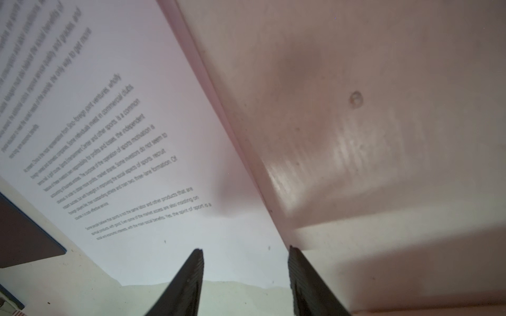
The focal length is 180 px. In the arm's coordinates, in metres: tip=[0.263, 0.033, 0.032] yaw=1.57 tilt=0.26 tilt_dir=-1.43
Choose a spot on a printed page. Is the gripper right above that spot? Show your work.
Printed page: at (118, 155)
Where the gripper would land: (249, 227)
Offset right in the picture ≈ -0.083 m
Offset up in the picture ≈ 0.038 m
Picture right, in the arm's axes = (cos(yaw), sin(yaw)) = (cos(1.57), sin(1.57)) = (0.001, 1.000)
Picture up, in the arm's axes = (-sin(yaw), cos(yaw)) = (-1.000, 0.001)
Move = offset right × picture right + offset up × picture up = -0.083 × (0.001, 1.000) + 0.038 × (-1.000, 0.001) = (-0.038, -0.083) m
Goal = tip + move = (0.263, 0.033) + (-0.038, -0.083) = (0.225, -0.050) m
Length of the move = √((-0.038)² + (-0.083)²) = 0.091 m
Lined up (within 0.02 m)? 0.091 ≥ 0.02, so no
